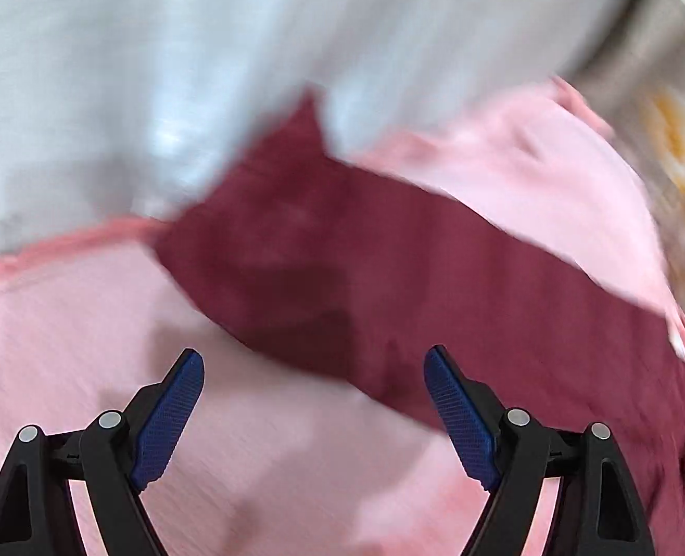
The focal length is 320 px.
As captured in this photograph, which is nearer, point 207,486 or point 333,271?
point 207,486

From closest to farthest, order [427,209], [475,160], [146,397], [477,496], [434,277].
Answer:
[146,397]
[477,496]
[434,277]
[427,209]
[475,160]

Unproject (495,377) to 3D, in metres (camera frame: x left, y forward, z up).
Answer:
(-0.088, 0.164, -0.057)

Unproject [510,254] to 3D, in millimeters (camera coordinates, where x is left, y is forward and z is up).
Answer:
(-118, 205, 15)

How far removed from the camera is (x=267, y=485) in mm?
107

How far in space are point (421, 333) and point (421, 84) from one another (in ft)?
0.60

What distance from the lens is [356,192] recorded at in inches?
7.81

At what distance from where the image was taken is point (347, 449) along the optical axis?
0.12 meters

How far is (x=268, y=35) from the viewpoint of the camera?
12.6 cm

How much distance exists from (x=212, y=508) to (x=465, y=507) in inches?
4.63

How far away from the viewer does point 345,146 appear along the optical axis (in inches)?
8.96

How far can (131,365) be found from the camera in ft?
0.37

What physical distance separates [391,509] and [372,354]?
76 millimetres

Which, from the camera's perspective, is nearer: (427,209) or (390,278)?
(390,278)

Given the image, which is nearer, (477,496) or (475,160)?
(477,496)

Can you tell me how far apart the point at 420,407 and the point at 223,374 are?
0.09 metres

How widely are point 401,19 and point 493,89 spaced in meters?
0.17

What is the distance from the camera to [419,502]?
0.392 ft

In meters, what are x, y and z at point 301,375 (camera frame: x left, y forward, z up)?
(0.018, 0.136, -0.043)

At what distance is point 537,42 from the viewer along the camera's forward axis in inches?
8.78

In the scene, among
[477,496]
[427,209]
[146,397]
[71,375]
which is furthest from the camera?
[427,209]

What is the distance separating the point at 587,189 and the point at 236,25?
1.062 ft

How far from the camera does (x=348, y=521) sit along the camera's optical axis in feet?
0.35
